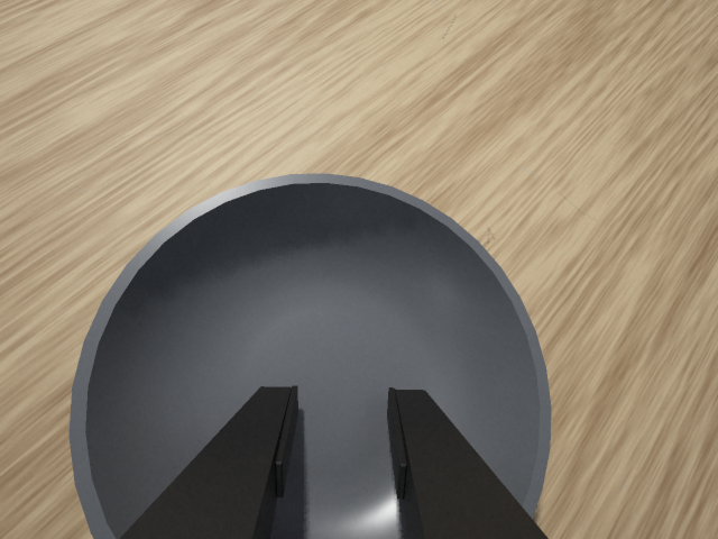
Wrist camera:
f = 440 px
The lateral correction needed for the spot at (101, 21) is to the left.
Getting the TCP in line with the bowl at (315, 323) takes 0.008 meters to the left and 0.014 meters up.
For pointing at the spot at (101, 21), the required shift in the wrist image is up.
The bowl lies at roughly 0.126 meters from the camera.
